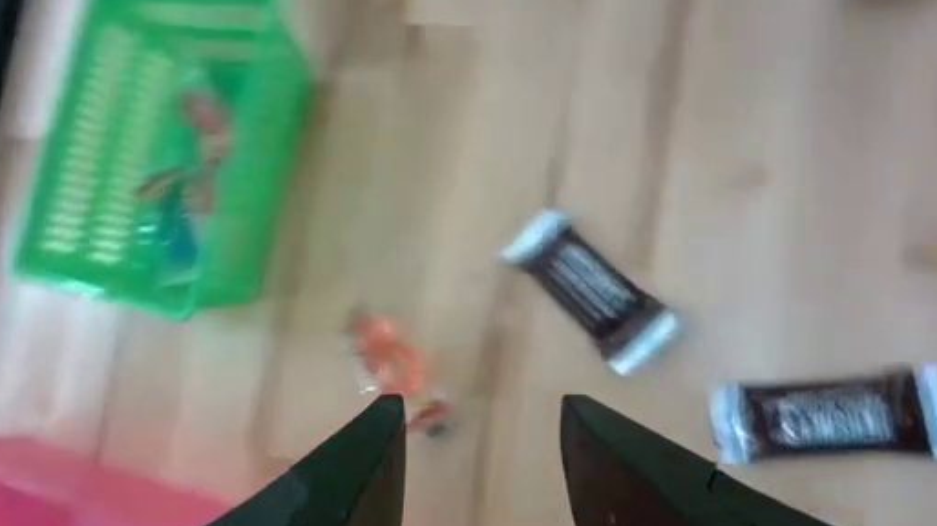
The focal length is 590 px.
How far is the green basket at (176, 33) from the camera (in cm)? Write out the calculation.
Actual size ≈ 11.5 cm
Opposite edges: (58, 107), (291, 168)
Size in the image = √((291 - 58)² + (168 - 107)²) = 241 px
Depth = focal length × actual size / size in the image = 590 × 11.5 / 241 = 28.2 cm
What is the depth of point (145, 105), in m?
0.319
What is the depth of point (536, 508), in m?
0.248
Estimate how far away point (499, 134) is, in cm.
27.2
